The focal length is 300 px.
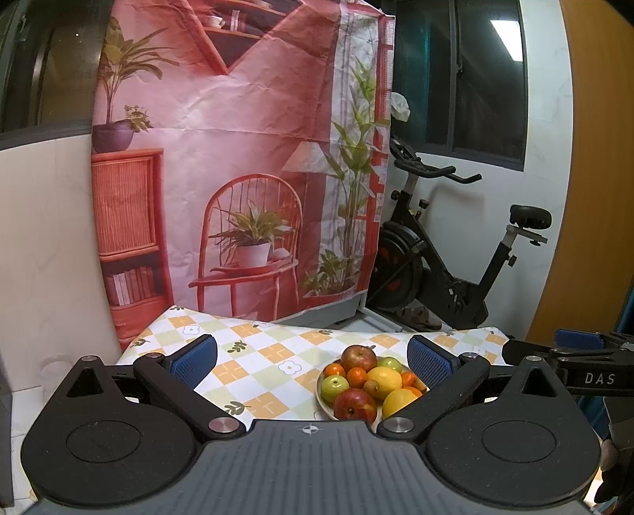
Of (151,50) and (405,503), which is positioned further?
(151,50)

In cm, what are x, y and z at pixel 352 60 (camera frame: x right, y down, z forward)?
(18.1, -89.0, 103.8)

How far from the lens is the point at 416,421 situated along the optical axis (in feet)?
0.200

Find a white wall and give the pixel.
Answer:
[48, 238]

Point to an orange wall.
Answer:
[594,198]

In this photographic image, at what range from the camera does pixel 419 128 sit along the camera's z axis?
5.702ft

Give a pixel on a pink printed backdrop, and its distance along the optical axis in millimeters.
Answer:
[238,159], 895 millimeters

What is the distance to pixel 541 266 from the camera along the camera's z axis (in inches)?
46.65

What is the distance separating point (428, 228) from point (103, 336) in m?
1.790

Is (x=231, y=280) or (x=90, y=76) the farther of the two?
(x=231, y=280)

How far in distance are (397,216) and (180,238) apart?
1102mm

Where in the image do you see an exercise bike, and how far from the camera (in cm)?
[460,294], 130.0 cm

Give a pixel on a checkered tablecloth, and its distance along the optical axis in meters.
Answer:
[254,357], 0.569 meters

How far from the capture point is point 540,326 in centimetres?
77.8

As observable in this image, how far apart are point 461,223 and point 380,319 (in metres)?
0.709

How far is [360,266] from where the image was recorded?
1.490 meters

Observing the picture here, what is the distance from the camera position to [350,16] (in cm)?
93.3

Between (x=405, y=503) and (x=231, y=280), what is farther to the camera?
(x=231, y=280)

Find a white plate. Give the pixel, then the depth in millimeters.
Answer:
(319, 392), 463 millimeters

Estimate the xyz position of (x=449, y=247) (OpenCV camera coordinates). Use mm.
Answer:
(800, -119, 1584)

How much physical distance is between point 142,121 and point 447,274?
1.303 metres

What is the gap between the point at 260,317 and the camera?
46.21 inches

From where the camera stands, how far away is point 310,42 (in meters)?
0.882
